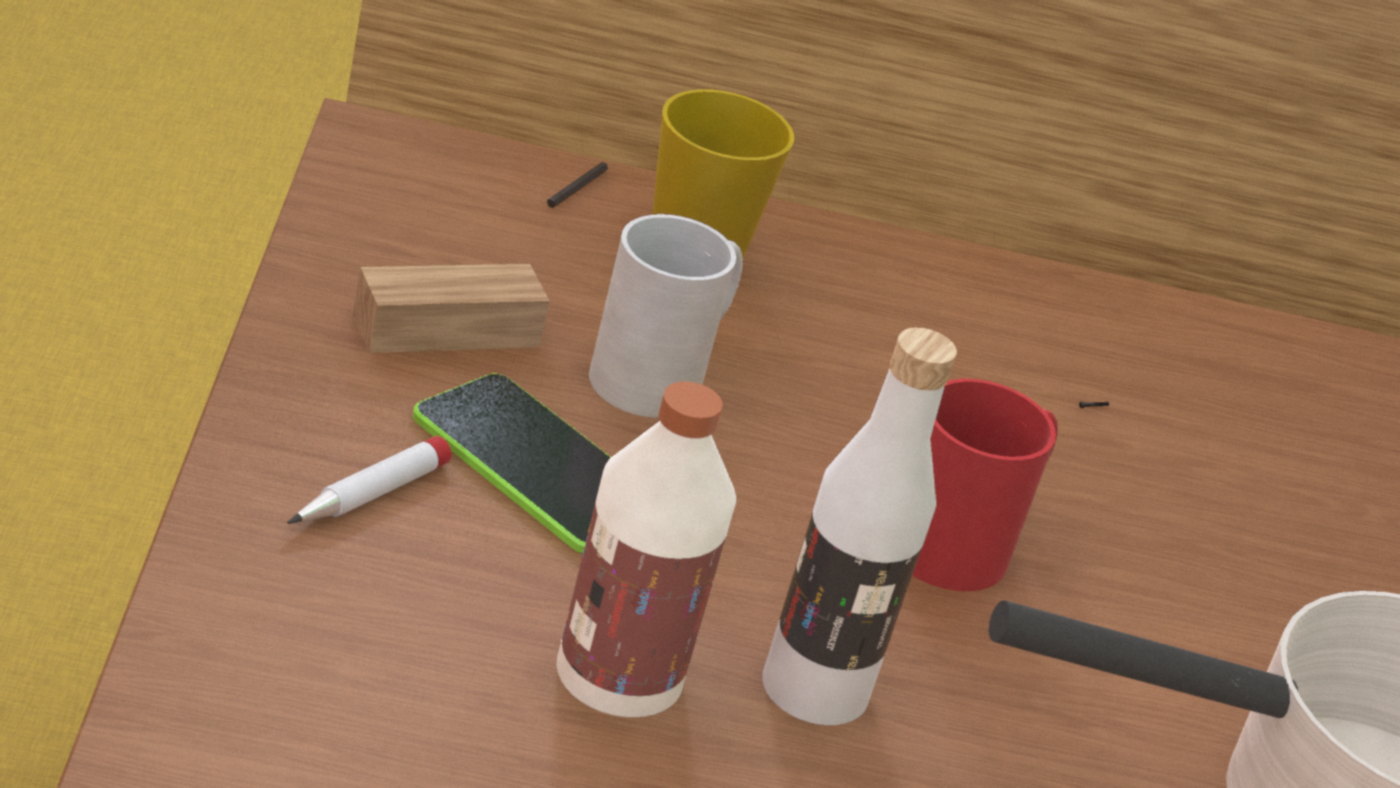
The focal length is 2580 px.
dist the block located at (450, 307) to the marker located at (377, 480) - 16cm.
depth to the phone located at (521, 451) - 151cm.
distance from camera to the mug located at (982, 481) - 146cm.
